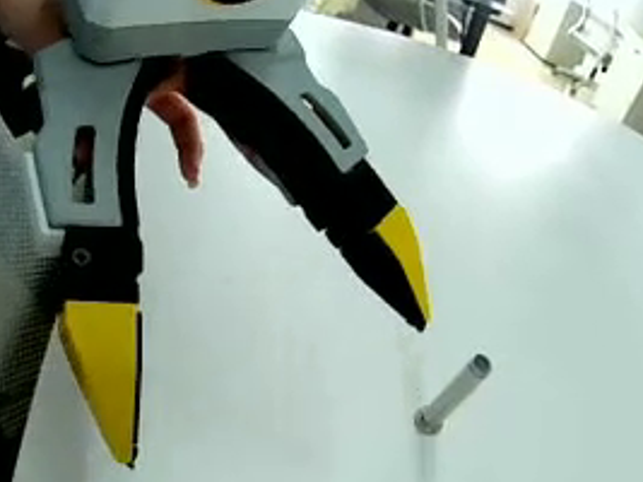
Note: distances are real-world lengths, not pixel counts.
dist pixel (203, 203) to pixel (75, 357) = 0.224 meters
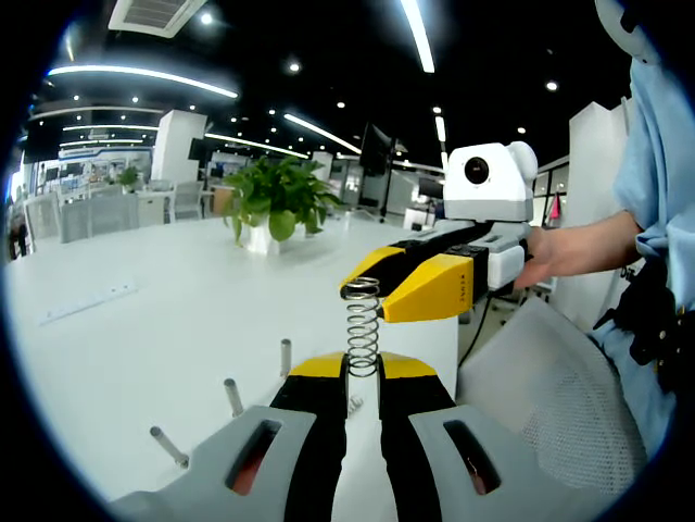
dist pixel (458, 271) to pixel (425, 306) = 0.022 meters
